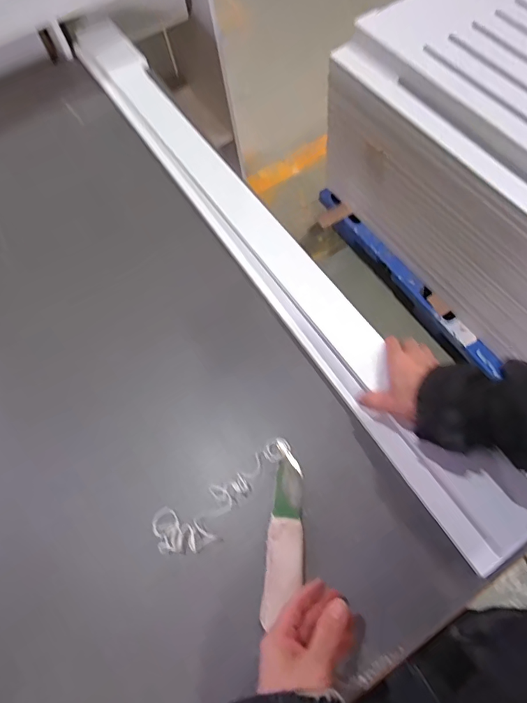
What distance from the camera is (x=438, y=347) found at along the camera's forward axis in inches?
59.89

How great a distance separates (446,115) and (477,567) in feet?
3.233

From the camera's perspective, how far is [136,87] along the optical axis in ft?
2.882

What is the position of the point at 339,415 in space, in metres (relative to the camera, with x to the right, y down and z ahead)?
(0.106, 0.087, 0.613)

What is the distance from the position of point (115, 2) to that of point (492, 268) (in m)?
1.121

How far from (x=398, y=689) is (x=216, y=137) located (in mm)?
1462

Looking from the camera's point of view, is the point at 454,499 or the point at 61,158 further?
the point at 61,158

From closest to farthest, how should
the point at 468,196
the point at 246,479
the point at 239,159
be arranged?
the point at 246,479
the point at 468,196
the point at 239,159

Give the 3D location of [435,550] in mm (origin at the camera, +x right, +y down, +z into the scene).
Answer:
(210, 242, 533)

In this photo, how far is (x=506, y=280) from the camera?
3.624 feet

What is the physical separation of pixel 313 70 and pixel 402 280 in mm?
1065

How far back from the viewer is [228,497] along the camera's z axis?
560 millimetres

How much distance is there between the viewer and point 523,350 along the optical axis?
1.194 metres

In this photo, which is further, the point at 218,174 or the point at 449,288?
the point at 449,288

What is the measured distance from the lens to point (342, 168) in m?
1.416

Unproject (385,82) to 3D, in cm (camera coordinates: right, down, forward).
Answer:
(31.0, -68.0, 110.5)

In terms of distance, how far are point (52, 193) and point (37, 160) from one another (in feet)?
0.295

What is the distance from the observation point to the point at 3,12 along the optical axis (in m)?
1.070

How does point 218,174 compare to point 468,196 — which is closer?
point 218,174

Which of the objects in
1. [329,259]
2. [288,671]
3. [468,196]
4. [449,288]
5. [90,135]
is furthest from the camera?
[329,259]

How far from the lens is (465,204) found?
1.069 meters

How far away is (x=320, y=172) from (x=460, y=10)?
2.448ft

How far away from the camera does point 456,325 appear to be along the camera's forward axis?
4.460 feet
